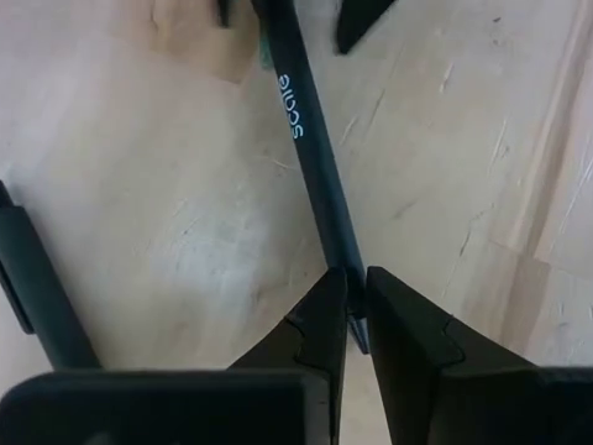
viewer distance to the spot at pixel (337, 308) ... 0.080 meters.
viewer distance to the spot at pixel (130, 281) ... 0.119 meters.
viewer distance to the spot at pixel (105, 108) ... 0.123 meters.
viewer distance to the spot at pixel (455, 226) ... 0.121 meters.
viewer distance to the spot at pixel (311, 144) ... 0.112 meters.
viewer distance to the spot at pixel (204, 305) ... 0.119 meters.
